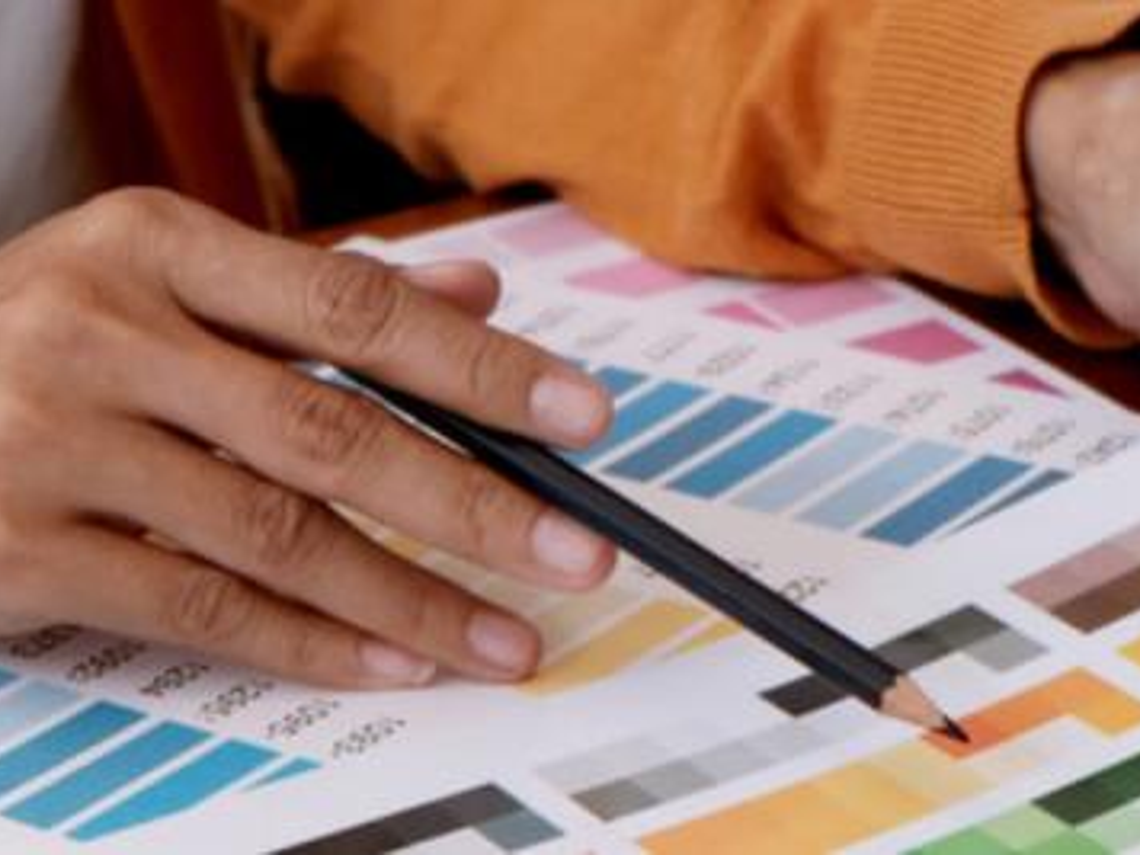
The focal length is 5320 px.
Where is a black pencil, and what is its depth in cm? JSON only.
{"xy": [670, 555], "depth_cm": 110.4}
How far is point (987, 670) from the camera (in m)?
1.100
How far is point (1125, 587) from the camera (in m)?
1.133
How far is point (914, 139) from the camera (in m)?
1.339
